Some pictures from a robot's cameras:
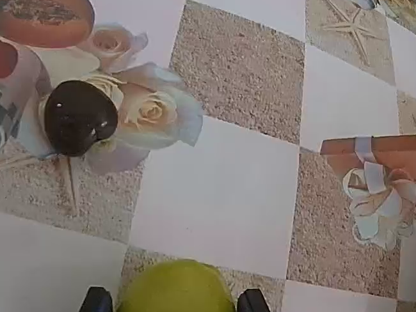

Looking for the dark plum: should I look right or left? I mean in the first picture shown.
left
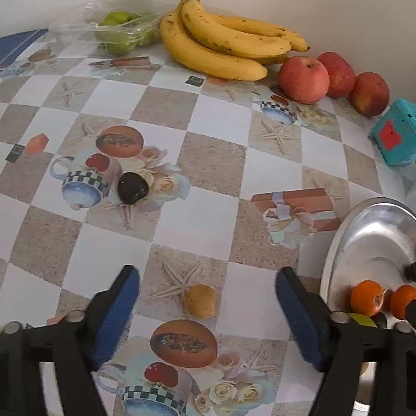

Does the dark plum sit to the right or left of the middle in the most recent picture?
left
